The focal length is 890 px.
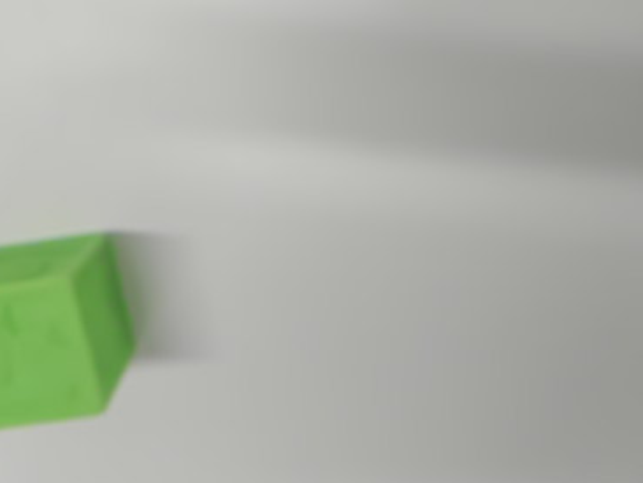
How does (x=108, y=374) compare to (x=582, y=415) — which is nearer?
(x=108, y=374)

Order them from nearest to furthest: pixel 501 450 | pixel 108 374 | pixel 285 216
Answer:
pixel 108 374
pixel 285 216
pixel 501 450

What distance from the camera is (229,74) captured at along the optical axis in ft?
1.108

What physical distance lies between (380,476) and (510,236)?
120 mm

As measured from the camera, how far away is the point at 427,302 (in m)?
0.361

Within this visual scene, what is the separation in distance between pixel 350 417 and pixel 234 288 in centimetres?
7.4

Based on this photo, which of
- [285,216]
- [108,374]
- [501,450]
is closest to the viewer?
[108,374]

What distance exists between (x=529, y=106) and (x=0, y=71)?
0.656 ft

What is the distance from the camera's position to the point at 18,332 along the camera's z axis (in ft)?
1.029

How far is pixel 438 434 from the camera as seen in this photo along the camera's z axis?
1.239 ft

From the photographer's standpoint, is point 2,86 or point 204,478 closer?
point 2,86

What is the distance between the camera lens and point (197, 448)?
383 millimetres

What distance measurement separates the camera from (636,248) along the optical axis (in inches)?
13.83

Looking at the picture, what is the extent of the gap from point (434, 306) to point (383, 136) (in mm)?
73

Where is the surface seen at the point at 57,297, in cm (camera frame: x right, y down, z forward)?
(-9.0, 1.9, 30.9)

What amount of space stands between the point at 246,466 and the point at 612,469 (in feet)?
0.516

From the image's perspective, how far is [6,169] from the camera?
0.351 meters

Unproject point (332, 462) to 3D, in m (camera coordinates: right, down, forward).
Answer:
(0.005, 0.095, 0.383)

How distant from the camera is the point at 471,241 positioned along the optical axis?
0.353 meters

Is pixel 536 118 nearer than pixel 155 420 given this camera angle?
Yes

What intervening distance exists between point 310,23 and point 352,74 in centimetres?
2.4

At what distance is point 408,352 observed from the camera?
0.367 meters

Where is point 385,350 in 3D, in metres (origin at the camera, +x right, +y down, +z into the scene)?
(0.027, 0.045, 0.368)
